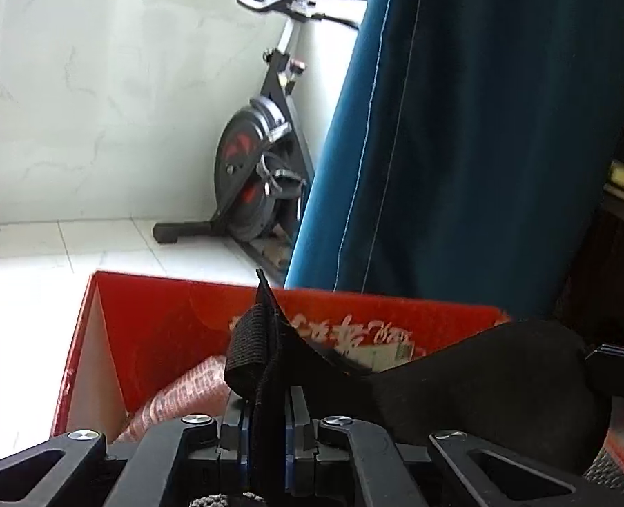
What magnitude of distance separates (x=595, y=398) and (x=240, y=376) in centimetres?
17.7

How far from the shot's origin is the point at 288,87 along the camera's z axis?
1.595m

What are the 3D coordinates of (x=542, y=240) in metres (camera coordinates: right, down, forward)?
(0.238, -0.015, 0.497)

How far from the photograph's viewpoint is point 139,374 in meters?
0.332

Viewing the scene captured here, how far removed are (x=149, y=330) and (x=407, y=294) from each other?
285 millimetres

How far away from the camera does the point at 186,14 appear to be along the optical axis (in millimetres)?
1768

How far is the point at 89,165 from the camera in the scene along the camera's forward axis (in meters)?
1.824

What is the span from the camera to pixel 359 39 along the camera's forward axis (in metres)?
0.429

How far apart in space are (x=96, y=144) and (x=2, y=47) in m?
0.529

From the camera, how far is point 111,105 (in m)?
1.774

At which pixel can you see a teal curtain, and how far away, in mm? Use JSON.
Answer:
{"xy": [480, 84], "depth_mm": 432}

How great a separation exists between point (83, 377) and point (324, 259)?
1.025ft

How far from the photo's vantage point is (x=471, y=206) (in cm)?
48.5

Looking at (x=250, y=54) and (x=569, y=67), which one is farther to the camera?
(x=250, y=54)

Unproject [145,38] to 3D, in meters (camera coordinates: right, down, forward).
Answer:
(-0.601, -0.806, 1.729)

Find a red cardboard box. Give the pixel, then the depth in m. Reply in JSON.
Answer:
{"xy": [163, 319], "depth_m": 0.322}

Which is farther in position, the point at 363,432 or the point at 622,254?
the point at 622,254

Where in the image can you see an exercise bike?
[259,153]

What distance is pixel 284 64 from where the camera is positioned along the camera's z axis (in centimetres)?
157.6

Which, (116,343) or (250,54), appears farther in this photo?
(250,54)

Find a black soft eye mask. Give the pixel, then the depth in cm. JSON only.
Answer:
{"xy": [494, 381], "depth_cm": 20.0}
